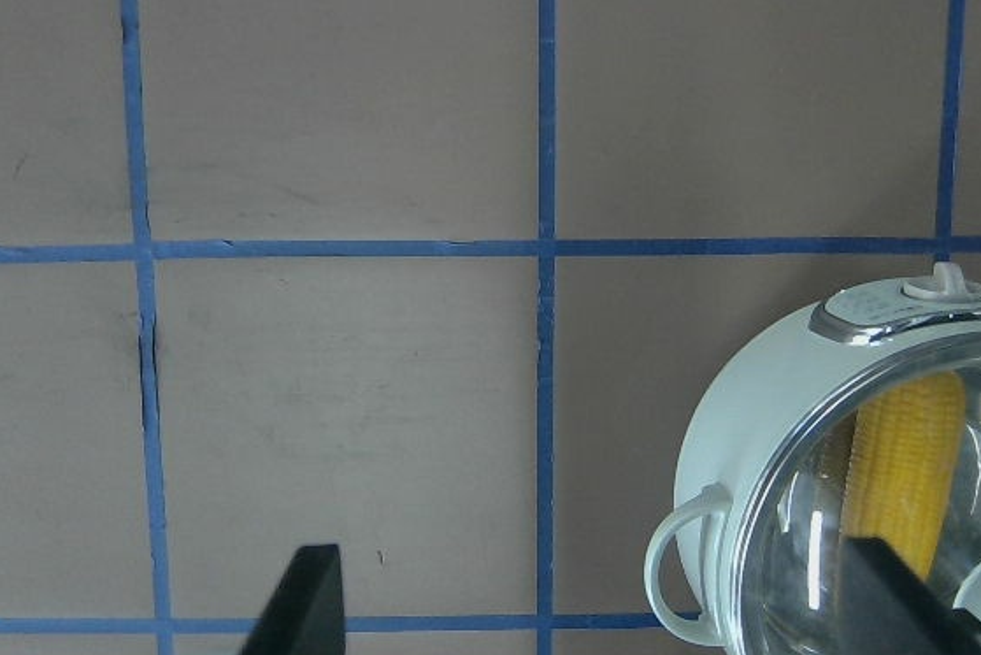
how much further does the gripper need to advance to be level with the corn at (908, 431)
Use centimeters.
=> 24.3 cm
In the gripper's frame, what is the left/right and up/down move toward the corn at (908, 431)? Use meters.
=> 0.182 m right / 0.050 m down
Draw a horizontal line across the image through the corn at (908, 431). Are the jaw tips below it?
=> yes
